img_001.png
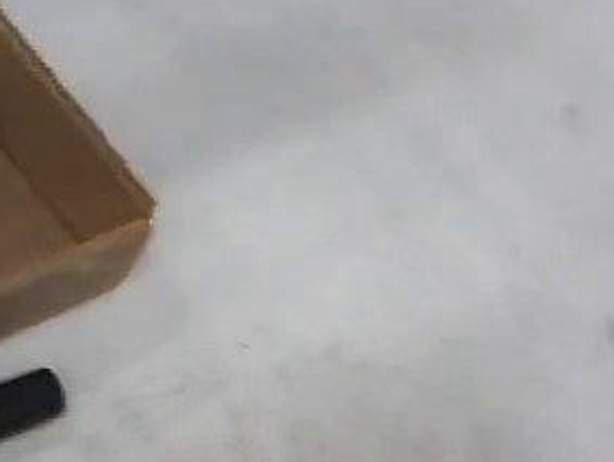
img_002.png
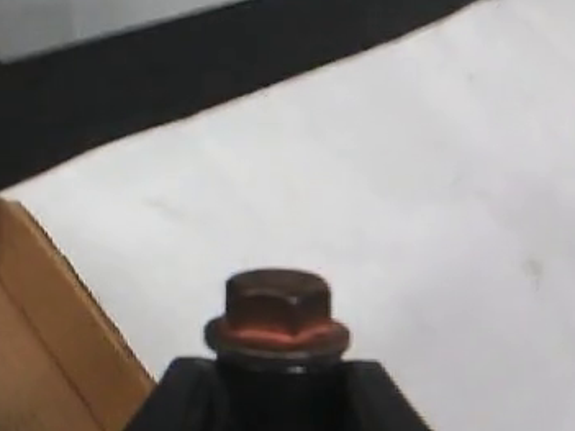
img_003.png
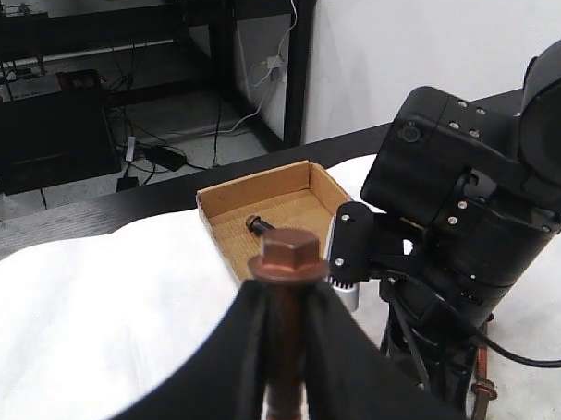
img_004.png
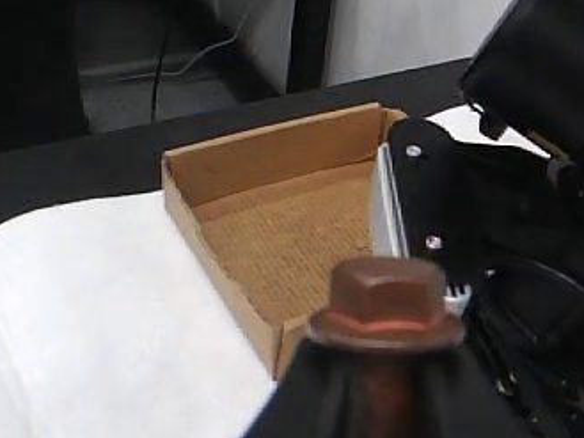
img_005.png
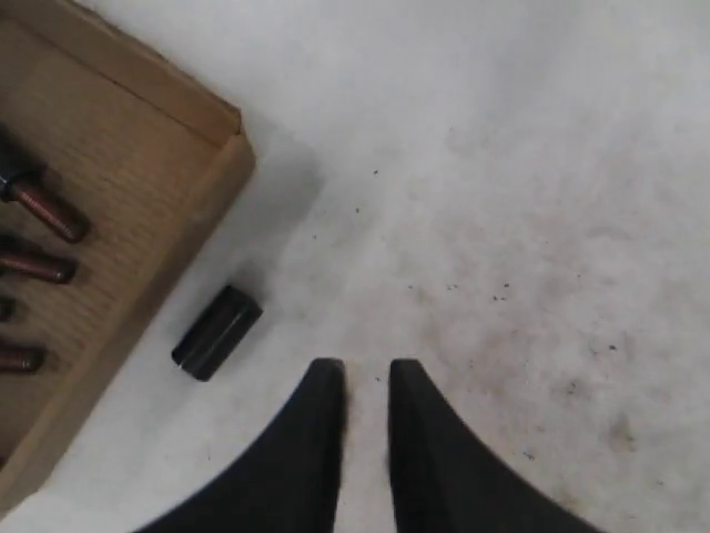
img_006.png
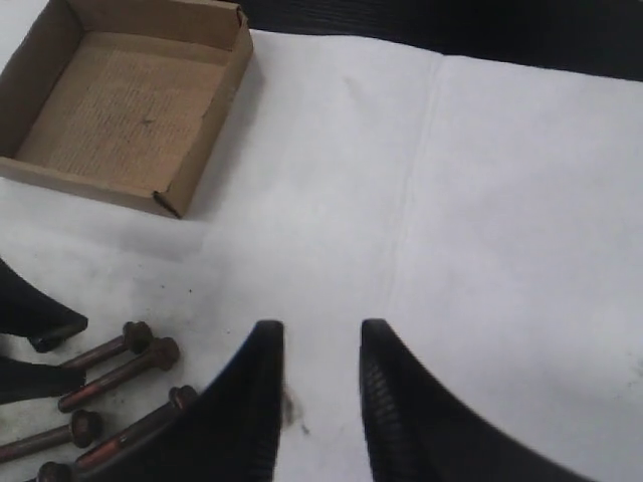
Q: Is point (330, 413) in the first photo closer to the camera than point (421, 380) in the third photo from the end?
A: nope
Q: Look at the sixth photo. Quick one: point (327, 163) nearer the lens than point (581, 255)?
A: nope
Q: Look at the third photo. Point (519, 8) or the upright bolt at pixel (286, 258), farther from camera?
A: point (519, 8)
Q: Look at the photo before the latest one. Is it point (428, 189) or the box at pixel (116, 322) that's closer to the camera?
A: the box at pixel (116, 322)
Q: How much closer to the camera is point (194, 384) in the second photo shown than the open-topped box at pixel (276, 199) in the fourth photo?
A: 44.1 cm
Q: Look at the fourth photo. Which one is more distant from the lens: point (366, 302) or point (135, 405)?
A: point (135, 405)
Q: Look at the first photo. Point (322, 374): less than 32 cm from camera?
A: nope
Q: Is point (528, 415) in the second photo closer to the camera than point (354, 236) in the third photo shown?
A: nope
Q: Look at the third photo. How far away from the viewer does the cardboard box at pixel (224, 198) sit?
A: 54.8 cm
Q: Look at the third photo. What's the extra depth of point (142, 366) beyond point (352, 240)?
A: 11.1 cm
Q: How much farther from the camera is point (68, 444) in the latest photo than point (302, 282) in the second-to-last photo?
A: 6.2 cm
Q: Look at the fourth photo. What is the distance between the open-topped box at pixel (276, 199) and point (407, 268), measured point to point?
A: 43.7 cm
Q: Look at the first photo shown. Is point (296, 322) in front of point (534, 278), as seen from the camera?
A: yep
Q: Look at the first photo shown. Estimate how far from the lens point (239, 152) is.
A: 46.7 cm
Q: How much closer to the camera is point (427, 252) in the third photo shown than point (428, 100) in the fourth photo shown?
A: 36.1 cm
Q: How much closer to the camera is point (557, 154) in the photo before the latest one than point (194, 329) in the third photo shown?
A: 19.7 cm
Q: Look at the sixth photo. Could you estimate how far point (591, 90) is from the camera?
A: 33.2 cm
